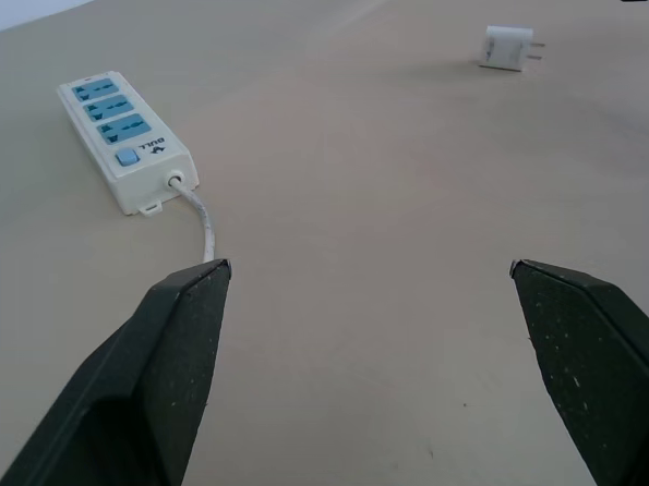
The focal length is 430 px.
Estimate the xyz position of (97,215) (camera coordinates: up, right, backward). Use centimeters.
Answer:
(2.0, -16.2, -30.6)

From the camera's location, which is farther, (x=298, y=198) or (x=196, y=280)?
(x=298, y=198)

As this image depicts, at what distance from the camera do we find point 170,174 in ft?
0.95

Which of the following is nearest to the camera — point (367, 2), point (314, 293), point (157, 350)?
point (157, 350)

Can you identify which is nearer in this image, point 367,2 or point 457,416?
point 457,416

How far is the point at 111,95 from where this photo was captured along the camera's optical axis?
13.50 inches

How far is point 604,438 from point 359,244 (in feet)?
0.67

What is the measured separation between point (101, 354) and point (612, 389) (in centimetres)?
7.8

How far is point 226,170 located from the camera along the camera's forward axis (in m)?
0.33

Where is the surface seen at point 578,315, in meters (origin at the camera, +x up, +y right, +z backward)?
(-0.013, 0.045, -0.075)

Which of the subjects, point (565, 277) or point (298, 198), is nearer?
point (565, 277)

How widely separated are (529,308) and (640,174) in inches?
11.75

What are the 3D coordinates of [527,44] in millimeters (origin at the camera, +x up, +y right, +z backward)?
(198, 201, -419)

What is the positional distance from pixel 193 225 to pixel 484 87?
0.992 feet

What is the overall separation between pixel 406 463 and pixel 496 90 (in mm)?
355

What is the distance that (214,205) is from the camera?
30.3 cm

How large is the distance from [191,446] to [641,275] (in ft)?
0.91

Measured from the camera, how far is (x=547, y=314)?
87mm

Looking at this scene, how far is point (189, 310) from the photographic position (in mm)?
76

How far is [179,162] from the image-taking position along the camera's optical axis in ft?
0.95

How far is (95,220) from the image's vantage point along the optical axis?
303 mm

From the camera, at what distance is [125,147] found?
28.7 centimetres

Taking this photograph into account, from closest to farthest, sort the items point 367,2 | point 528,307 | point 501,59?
1. point 528,307
2. point 501,59
3. point 367,2
